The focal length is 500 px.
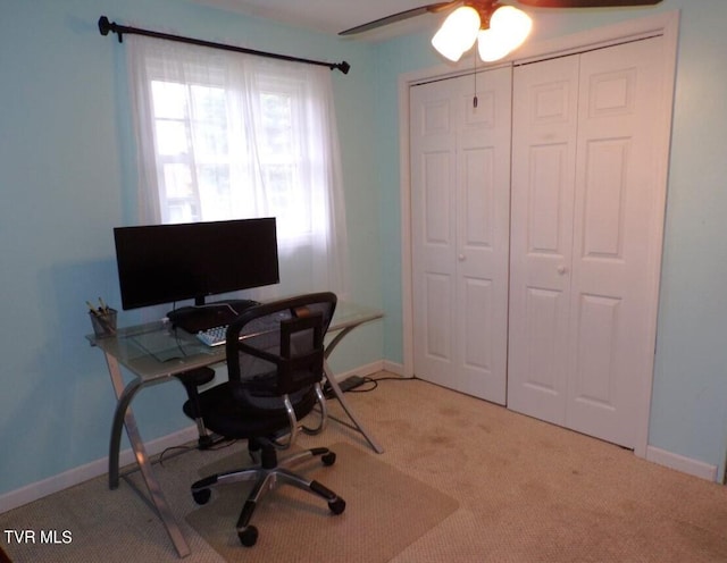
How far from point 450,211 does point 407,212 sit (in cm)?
34

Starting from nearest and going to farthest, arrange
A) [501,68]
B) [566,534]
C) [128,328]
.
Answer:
[566,534]
[128,328]
[501,68]

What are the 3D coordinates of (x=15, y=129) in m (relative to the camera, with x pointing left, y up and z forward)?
(1.48, 0.64, 2.13)

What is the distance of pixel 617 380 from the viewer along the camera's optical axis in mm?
2646

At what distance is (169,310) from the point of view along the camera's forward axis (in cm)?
262

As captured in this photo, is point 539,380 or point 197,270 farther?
point 539,380

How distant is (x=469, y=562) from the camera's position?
1.90m

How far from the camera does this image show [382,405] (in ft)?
10.6

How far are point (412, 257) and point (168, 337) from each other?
1.82 metres

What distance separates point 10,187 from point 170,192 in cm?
66

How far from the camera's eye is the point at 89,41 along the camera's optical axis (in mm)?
2277

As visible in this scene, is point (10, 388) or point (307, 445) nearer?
point (10, 388)

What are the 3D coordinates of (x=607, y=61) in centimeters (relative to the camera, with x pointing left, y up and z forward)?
(-120, 108, 247)

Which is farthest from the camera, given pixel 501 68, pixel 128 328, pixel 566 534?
pixel 501 68

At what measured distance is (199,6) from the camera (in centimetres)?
259

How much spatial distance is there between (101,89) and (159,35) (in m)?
0.38

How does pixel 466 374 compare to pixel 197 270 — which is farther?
pixel 466 374

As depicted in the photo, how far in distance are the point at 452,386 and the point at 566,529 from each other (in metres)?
1.44

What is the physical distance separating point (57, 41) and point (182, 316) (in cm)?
132

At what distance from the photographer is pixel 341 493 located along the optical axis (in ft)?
7.68

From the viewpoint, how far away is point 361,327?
367 cm

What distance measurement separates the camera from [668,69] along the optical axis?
2254mm

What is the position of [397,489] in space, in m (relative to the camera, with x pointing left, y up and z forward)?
(-0.16, -0.97, 2.35)
